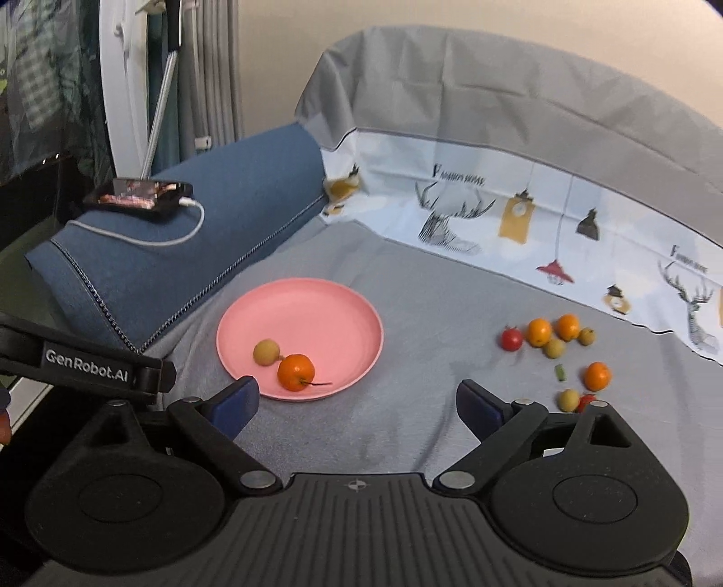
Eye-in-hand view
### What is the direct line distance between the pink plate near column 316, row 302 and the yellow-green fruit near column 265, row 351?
11.3 centimeters.

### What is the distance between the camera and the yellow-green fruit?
36.8 centimeters.

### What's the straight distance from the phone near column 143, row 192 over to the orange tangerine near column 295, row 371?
30.0 centimeters.

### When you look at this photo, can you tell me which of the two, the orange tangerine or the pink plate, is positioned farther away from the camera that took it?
The pink plate.

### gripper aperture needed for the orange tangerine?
4.0 centimeters.

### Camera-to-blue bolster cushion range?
37.8 centimeters.

